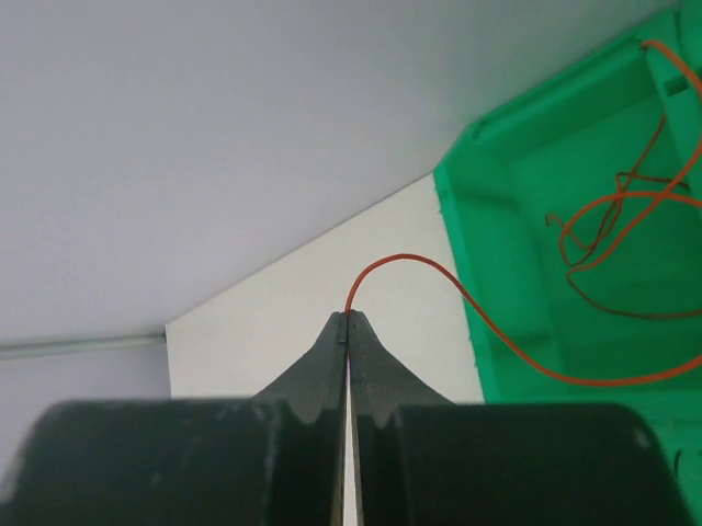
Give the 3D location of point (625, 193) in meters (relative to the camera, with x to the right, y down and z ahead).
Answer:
(0.149, -0.041, 0.231)

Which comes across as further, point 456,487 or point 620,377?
point 620,377

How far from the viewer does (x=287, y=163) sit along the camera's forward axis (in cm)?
28.8

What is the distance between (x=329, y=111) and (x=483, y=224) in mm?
109

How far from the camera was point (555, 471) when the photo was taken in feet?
0.10

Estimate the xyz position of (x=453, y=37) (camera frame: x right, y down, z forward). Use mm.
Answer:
(47, -107, 196)

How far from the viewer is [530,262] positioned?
268mm

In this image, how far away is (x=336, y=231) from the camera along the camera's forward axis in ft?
1.40

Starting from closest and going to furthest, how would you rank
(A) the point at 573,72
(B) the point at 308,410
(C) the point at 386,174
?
(B) the point at 308,410
(A) the point at 573,72
(C) the point at 386,174

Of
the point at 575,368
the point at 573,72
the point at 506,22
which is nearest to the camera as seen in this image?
the point at 506,22

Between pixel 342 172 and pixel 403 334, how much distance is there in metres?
0.14

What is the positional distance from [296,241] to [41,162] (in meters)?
0.25

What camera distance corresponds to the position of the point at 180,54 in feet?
0.59

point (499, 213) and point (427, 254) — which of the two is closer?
point (499, 213)

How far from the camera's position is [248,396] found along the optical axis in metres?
0.55

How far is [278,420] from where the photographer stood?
0.111 feet

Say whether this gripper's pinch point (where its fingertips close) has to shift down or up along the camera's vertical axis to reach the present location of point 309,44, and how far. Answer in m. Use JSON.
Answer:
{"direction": "up", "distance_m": 0.116}

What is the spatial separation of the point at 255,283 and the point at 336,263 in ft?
0.53

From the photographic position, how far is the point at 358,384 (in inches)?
3.40

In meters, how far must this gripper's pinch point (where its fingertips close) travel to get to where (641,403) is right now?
0.12

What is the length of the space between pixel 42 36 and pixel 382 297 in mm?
284

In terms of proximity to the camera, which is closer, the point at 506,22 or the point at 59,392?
the point at 506,22

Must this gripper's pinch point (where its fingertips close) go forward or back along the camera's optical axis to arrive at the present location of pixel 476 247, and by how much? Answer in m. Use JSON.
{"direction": "forward", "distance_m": 0.090}

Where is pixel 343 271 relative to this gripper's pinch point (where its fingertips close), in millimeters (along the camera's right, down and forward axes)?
(-7, -15, 266)

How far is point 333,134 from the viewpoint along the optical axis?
10.25 inches

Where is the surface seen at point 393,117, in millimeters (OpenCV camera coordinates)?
(24, -90, 253)

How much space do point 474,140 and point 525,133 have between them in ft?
0.10
